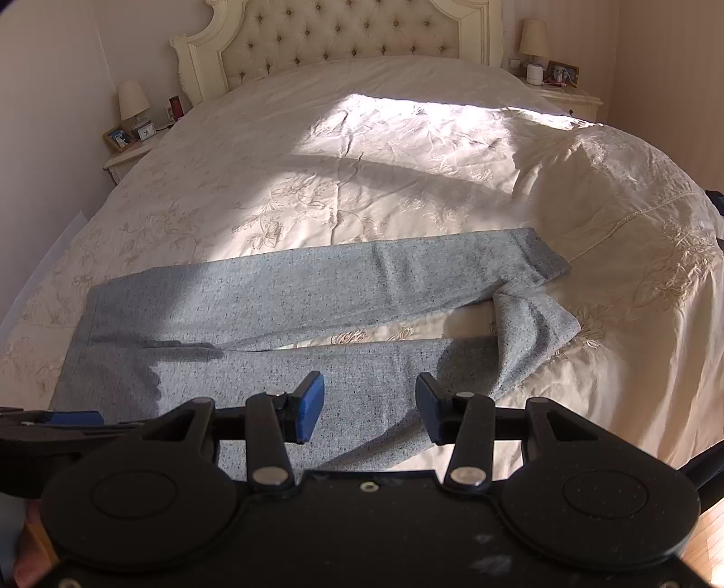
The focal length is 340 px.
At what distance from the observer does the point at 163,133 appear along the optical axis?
1575 millimetres

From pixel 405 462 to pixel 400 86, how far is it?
1.47m

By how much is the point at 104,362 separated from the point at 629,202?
0.93 meters

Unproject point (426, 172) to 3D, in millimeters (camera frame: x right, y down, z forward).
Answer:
(127, -290, 731)

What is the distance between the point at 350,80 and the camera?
4.462 feet

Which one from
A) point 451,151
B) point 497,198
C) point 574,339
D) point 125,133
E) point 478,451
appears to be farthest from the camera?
point 125,133

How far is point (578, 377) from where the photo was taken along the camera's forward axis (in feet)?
1.20

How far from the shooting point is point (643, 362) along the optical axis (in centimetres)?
33.4

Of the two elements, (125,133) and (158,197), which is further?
(125,133)

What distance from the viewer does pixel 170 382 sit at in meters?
0.40

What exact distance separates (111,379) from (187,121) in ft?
4.99

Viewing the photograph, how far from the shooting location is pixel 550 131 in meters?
0.78

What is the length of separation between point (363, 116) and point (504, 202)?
718 mm

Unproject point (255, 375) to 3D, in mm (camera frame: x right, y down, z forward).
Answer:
(-149, 99, 409)

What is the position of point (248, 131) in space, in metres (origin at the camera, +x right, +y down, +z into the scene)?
(-0.467, -0.635, 1.110)

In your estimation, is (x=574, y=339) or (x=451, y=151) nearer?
(x=574, y=339)

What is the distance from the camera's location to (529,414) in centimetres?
7.8

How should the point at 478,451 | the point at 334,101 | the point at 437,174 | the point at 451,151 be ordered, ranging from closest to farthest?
1. the point at 478,451
2. the point at 437,174
3. the point at 451,151
4. the point at 334,101

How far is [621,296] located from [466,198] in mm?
368

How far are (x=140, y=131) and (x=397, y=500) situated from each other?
239.1 cm

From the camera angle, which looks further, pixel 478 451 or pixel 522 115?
pixel 522 115

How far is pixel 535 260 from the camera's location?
51.7cm

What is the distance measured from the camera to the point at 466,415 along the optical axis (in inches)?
3.18
